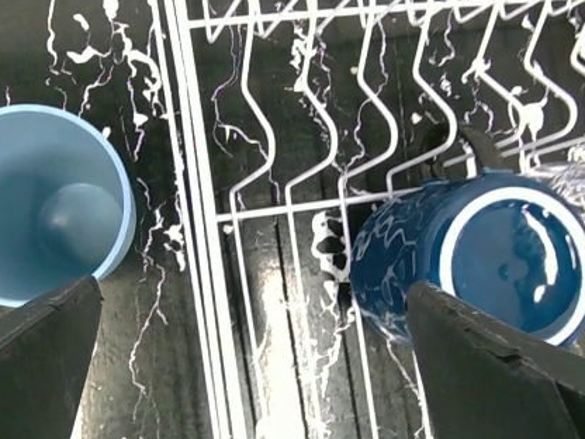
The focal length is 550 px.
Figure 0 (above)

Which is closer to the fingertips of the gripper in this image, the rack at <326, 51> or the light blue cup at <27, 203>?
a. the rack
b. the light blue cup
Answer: b
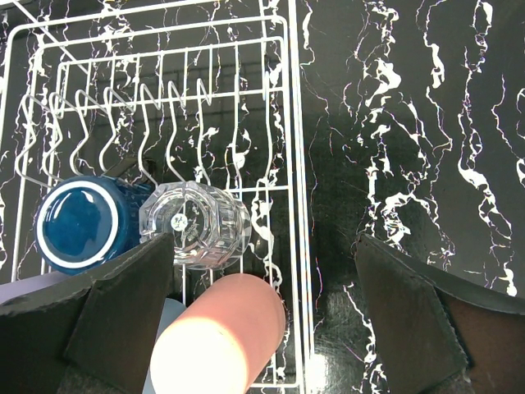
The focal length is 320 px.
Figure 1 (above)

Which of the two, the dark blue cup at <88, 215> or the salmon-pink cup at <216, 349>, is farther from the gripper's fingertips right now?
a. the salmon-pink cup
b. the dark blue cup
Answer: b
